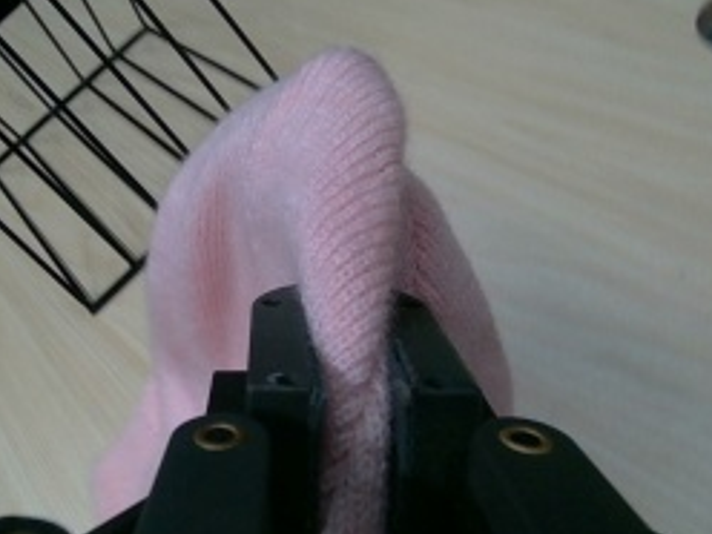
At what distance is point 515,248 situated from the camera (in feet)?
0.877

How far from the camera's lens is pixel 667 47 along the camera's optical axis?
301 millimetres

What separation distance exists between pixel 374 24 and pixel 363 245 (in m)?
0.319

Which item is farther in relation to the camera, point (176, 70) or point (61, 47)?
point (61, 47)

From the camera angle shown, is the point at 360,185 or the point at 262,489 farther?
the point at 360,185

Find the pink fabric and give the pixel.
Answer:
[311,188]

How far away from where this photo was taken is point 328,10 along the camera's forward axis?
1.297ft

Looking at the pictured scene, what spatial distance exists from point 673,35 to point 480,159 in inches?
3.97

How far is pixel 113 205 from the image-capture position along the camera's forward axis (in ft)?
1.178

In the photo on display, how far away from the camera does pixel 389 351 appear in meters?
0.086

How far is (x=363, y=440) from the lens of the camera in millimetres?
80

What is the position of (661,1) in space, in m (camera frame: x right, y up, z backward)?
(0.141, 0.124, -0.318)

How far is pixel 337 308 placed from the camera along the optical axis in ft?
0.277

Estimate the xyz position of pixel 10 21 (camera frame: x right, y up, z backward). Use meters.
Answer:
(-0.318, 0.227, -0.543)

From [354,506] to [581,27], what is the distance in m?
0.305

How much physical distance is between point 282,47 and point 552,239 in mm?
216

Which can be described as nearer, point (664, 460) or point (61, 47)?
point (664, 460)

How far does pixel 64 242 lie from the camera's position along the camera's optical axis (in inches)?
13.97
